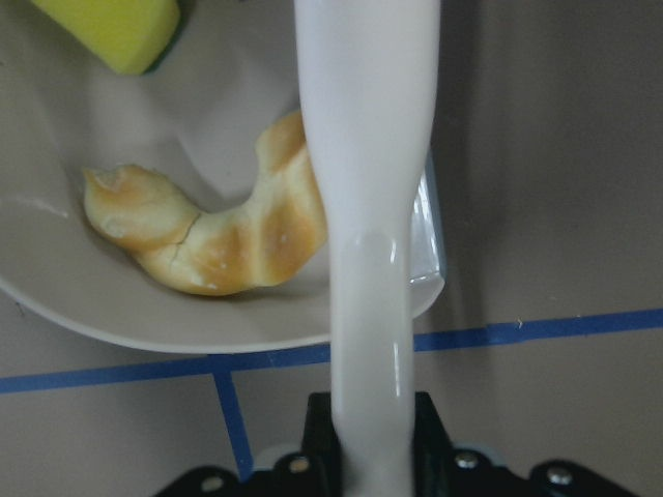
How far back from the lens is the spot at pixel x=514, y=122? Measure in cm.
around 20.1 cm
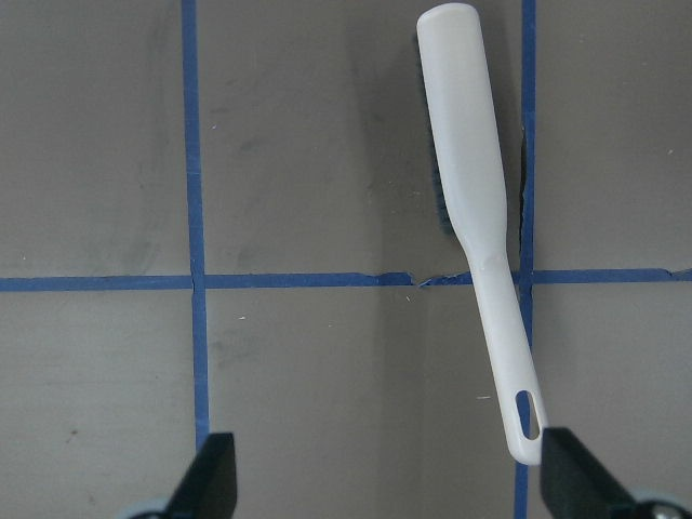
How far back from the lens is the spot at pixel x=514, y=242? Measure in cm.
around 36.4 cm
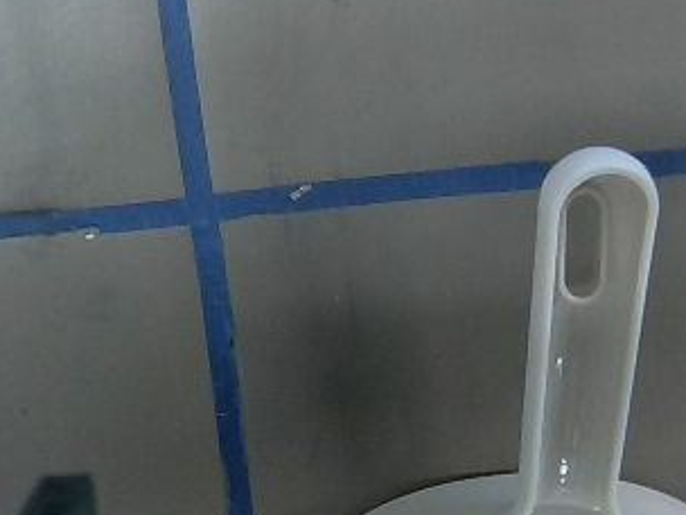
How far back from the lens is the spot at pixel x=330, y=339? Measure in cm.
around 37.5 cm
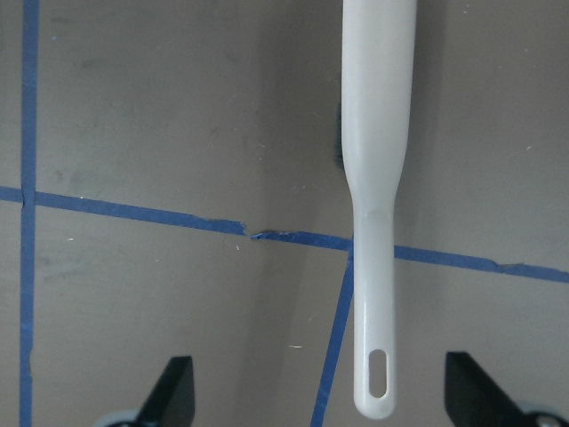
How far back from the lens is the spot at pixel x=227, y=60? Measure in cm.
around 27.1 cm
